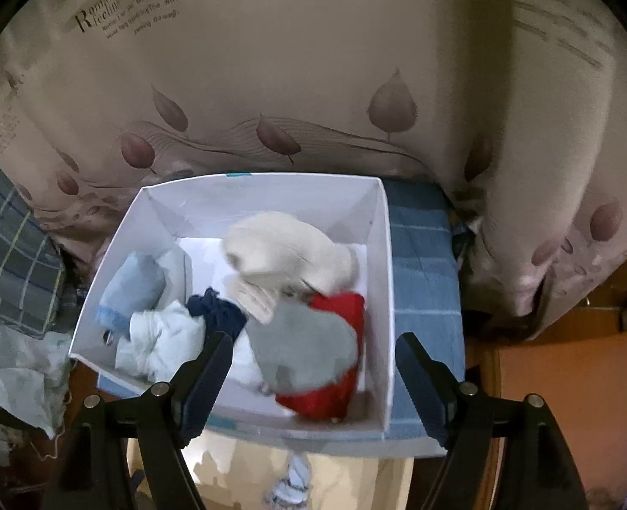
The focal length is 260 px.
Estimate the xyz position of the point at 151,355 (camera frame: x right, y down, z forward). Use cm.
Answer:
(-16.1, 9.8, 20.8)

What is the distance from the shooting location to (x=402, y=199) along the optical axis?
37.6 centimetres

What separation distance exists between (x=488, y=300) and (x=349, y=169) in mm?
308

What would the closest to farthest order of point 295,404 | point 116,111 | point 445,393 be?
1. point 445,393
2. point 295,404
3. point 116,111

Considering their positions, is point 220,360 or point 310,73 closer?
point 220,360

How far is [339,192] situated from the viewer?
0.878 ft

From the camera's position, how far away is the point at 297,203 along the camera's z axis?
0.952ft

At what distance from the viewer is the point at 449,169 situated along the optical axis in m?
0.301

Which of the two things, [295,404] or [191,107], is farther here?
[191,107]

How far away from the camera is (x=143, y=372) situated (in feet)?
0.686

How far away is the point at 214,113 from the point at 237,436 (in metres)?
0.391

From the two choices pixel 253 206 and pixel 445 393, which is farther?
pixel 253 206

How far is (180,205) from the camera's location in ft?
1.015

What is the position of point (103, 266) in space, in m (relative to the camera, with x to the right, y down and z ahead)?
(-0.236, 0.010, 0.222)

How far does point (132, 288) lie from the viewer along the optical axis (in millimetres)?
224

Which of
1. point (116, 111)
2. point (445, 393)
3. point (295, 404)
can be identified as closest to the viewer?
point (445, 393)

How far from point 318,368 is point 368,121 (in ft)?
0.831

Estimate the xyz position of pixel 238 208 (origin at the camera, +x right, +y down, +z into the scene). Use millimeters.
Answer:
(-92, -57, 309)

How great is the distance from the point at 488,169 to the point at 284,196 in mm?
275

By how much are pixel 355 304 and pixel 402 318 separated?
0.243ft

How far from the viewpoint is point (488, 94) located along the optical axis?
0.179 metres

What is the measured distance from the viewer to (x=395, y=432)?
0.211 m

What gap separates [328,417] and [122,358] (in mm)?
224
